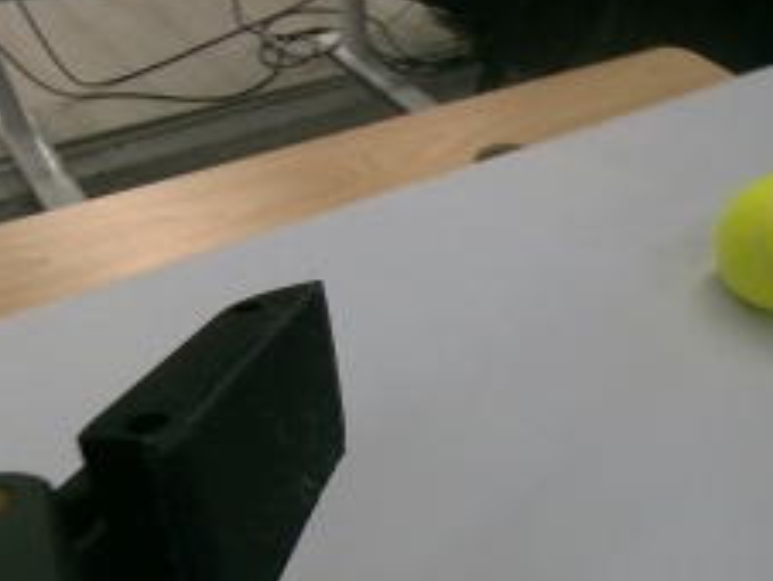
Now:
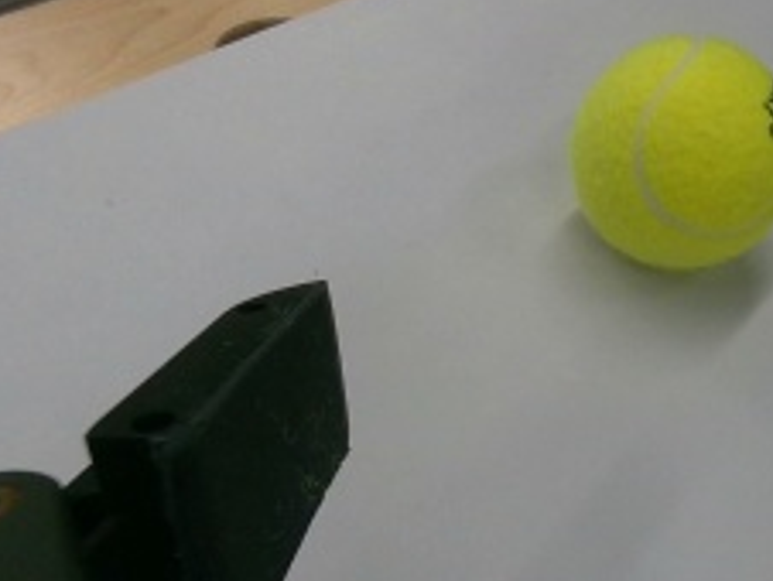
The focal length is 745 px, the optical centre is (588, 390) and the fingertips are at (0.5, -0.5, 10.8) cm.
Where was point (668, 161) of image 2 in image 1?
out of view
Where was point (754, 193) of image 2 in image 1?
out of view
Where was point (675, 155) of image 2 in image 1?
out of view
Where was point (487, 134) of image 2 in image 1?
[655, 224]
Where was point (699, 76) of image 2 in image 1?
out of view
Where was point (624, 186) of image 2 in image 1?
[748, 252]
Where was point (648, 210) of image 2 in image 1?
[762, 267]
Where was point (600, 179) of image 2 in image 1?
[734, 248]
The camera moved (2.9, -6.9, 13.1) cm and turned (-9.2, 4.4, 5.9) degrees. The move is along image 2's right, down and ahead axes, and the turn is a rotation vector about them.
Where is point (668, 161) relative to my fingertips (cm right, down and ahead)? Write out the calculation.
Same point in image 1: out of view, so can't triangulate
Estimated depth: about 19.4 cm
Right of the camera = (x - centre x) * depth / focal length = (668 - 588) * 19.4 / 745 = 2.1 cm
Down from the camera = (y - centre y) * depth / focal length = (161 - 390) * 19.4 / 745 = -6.0 cm
From the fingertips = (right, down, depth) - fingertips = (2.1, -6.0, 19.4) - (0.5, -0.5, 10.8) = (1.6, -5.5, 8.6) cm
Between the fingers? no
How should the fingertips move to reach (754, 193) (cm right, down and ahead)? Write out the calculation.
Same point in image 1: out of view, so can't triangulate
Estimated depth: about 20.0 cm
Right of the camera = (x - centre x) * depth / focal length = (754 - 588) * 20.0 / 745 = 4.5 cm
Down from the camera = (y - centre y) * depth / focal length = (193 - 390) * 20.0 / 745 = -5.3 cm
From the fingertips = (right, down, depth) - fingertips = (4.5, -5.3, 20.0) - (0.5, -0.5, 10.8) = (4.0, -4.8, 9.2) cm
Between the fingers? no
